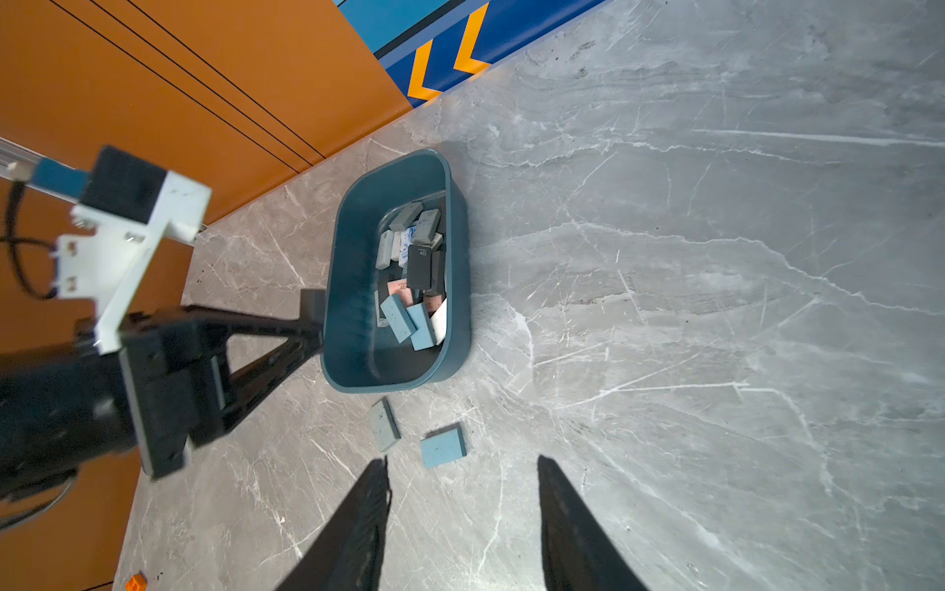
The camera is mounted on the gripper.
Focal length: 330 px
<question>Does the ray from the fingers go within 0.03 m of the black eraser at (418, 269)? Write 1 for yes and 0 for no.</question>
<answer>0</answer>
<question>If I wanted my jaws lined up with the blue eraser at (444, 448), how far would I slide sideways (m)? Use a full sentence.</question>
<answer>To line the gripper up with the blue eraser at (444, 448), it needs to move 0.019 m to the left.</answer>
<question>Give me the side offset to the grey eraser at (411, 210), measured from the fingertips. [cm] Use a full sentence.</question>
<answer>To be in line with the grey eraser at (411, 210), the fingertips should slide 6.7 cm to the left.</answer>
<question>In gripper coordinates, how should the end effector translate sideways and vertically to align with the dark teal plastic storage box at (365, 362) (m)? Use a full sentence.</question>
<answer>To line the gripper up with the dark teal plastic storage box at (365, 362) in its own frame, it should move 0.117 m to the left and 0.162 m down.</answer>
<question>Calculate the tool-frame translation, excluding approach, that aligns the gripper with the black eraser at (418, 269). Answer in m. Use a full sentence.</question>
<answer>The in-plane displacement from the gripper axis to the black eraser at (418, 269) amounts to 0.050 m to the left and 0.055 m down.</answer>
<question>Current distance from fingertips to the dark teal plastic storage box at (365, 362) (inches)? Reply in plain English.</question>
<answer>Straight-line range from the fingertips to the dark teal plastic storage box at (365, 362): 12.7 in.</answer>
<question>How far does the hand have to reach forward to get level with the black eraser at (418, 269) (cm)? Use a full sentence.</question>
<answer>Counting only the direction the gripper points, the black eraser at (418, 269) is ahead of the jaw tips by 26.6 cm.</answer>
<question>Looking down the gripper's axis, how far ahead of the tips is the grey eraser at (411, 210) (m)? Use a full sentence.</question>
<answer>Depth-wise, along the approach, the grey eraser at (411, 210) lies in front of the fingers by 0.353 m.</answer>
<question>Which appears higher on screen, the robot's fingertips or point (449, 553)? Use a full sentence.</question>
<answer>The robot's fingertips are higher in the image.</answer>
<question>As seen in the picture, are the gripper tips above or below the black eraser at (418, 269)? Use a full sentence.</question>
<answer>In the picture, the gripper tips are below the black eraser at (418, 269).</answer>
